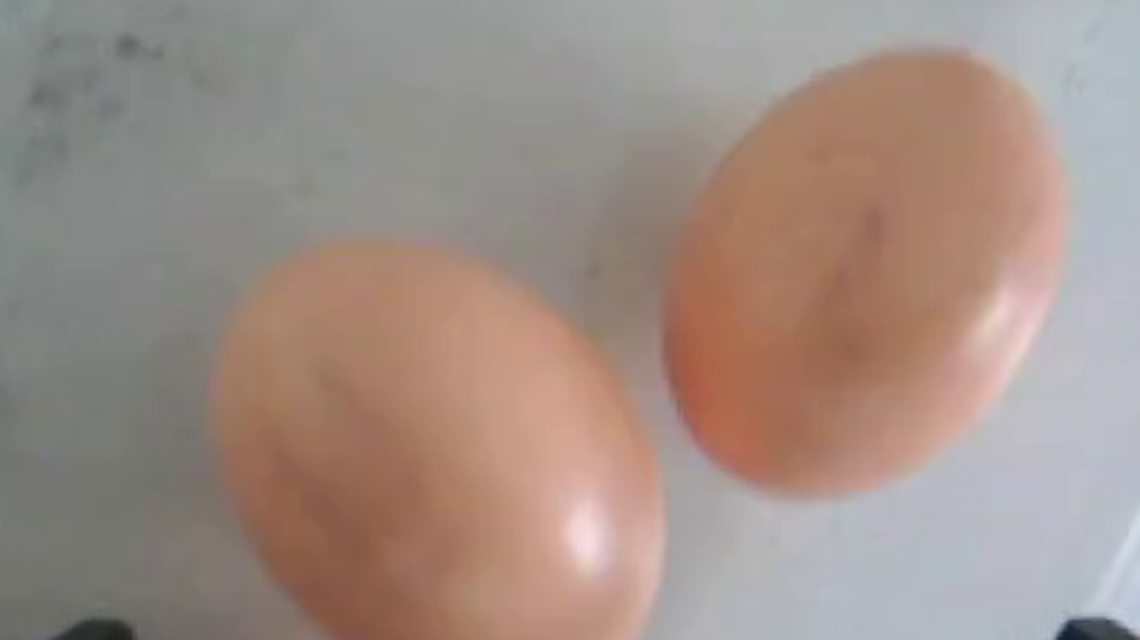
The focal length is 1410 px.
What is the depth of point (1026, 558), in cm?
20.8
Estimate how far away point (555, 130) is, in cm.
18.5
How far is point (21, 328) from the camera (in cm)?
16.8
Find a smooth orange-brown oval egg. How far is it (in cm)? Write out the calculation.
Position in the image: (440, 460)
Edges: (308, 616), (569, 326)
Size in the image = sqrt((569 - 308)**2 + (616 - 326)**2) = 390 px
Physical size ~ 3.9 cm
Depth = focal length * physical size / size in the image = 1410 * 3.9 / 390 = 14.1 cm
